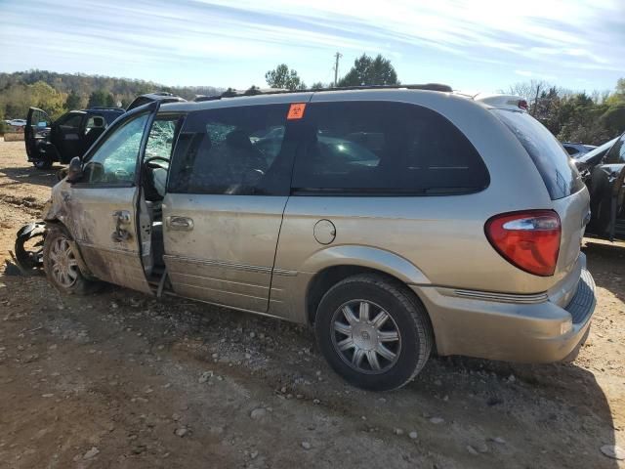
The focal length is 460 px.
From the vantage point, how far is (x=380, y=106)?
9.49 feet

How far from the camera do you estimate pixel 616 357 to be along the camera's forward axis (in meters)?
3.60

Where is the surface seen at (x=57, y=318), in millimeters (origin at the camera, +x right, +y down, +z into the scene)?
(-2335, 763, 4207)

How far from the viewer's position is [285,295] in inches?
127

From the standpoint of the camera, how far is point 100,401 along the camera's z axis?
9.72ft

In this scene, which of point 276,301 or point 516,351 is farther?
point 276,301

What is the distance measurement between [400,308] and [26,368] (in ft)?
8.96

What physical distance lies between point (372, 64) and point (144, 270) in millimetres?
78259

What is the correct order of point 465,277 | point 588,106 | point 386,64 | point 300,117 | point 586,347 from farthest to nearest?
point 386,64
point 588,106
point 586,347
point 300,117
point 465,277

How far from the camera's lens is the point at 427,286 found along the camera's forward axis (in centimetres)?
265

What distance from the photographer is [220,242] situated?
342 cm

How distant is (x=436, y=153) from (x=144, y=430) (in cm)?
234

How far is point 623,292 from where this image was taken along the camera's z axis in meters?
5.00

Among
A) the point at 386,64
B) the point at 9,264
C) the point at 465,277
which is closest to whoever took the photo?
the point at 465,277

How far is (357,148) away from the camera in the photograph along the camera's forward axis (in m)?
2.92

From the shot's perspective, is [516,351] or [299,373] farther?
[299,373]

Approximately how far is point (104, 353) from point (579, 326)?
3.32 metres

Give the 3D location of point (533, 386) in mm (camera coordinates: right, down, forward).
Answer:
(1514, 1040, 3150)

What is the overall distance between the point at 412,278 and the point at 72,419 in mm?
2198

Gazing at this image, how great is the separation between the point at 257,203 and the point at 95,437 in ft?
5.63

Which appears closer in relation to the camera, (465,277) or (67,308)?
(465,277)

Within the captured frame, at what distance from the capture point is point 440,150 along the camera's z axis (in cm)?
266

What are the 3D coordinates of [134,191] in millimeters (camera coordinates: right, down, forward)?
(-1494, -364, 3857)
